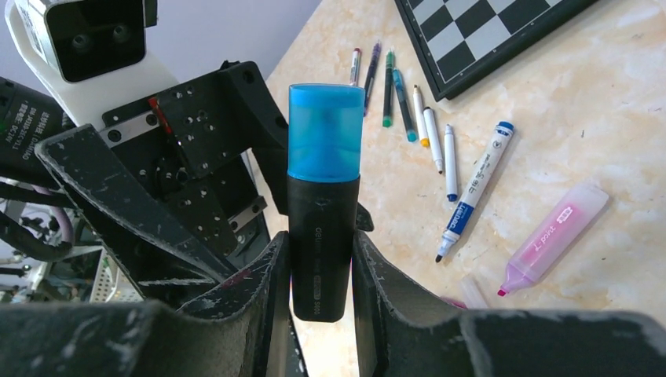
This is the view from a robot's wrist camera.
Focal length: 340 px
* **camera range to the surface at x=168, y=190 (centimetres):** 18.3
* **the surface at x=337, y=243 or the surface at x=178, y=258 nearer camera:** surface at x=337, y=243
* **distance from camera to the surface at x=200, y=27 (centimetres):** 68.5
* **the surface at x=503, y=105 minus the surface at x=140, y=293 depth (centimetres):** 15.3
* **the surface at x=203, y=107 observed depth (centimetres):** 19.0
